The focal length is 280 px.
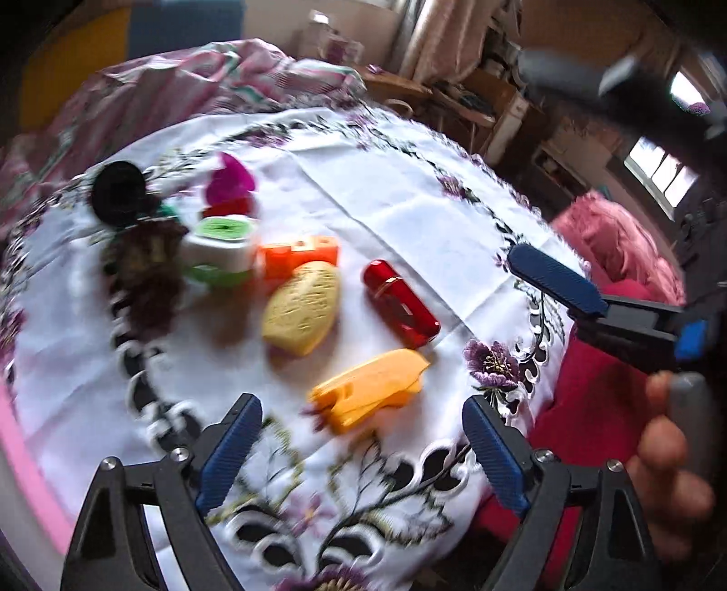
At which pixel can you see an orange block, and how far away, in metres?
(297, 255), 0.193 metres

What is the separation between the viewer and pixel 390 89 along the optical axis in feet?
2.44

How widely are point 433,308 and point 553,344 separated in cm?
15.4

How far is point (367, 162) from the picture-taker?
342 mm

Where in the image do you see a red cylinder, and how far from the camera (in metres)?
[399, 303], 0.200 metres

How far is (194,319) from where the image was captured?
171 mm

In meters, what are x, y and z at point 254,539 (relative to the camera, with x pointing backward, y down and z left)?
(-0.108, 0.120, 0.058)

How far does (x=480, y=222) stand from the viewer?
13.22 inches

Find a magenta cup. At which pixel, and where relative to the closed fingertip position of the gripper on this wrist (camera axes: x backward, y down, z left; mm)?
(229, 182), offset (-87, -161, 123)

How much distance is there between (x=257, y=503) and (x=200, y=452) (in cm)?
8.0

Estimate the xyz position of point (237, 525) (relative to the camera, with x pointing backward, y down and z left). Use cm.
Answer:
(-11.0, 11.3, 6.8)

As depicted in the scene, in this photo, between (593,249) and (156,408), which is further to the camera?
(593,249)

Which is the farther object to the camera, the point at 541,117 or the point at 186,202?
the point at 541,117

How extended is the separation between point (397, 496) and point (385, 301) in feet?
0.44

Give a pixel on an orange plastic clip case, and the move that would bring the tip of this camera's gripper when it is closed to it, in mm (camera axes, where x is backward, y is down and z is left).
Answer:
(370, 389), offset (-20, 4, -5)

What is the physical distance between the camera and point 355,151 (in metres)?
0.35

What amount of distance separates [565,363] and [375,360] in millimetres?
216

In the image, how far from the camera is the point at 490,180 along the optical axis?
44.1cm

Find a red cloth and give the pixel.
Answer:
(585, 409)

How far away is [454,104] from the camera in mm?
1125

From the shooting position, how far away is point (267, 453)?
0.456 feet

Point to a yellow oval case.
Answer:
[302, 307]

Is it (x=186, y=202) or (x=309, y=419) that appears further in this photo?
(x=186, y=202)
